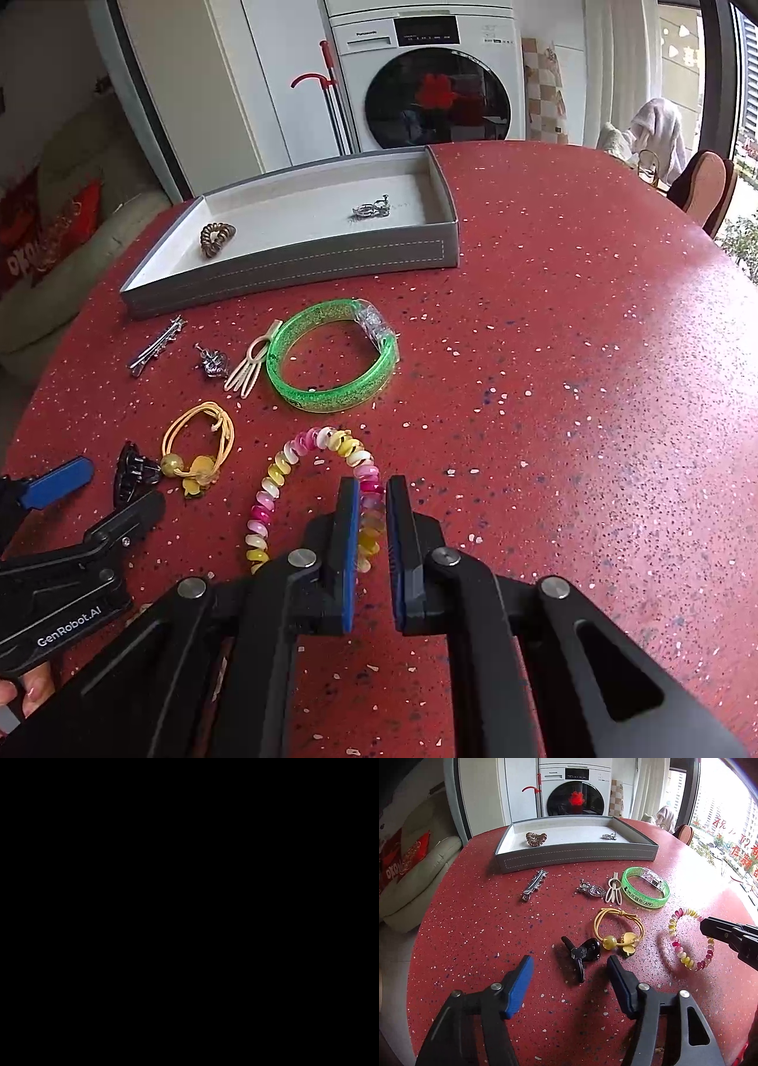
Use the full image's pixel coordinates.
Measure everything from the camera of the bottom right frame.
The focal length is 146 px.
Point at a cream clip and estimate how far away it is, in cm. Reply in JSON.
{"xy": [613, 892], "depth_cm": 17.7}
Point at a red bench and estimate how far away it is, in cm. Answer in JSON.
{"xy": [473, 928], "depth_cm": 14.9}
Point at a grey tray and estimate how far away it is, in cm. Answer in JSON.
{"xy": [575, 858], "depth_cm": 21.6}
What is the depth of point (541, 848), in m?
0.190
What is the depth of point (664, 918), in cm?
15.8
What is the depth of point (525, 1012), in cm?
9.9
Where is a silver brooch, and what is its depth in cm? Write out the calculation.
Position in the image: (592, 889)
Opposite edges: (579, 885), (604, 895)
Apparent size = √((604 - 579)² + (895 - 885)²) = 27 px
Real size ≈ 3.4 cm
Distance = focal length · real size / apparent size = 146 · 3.4 / 27 = 18.4 cm
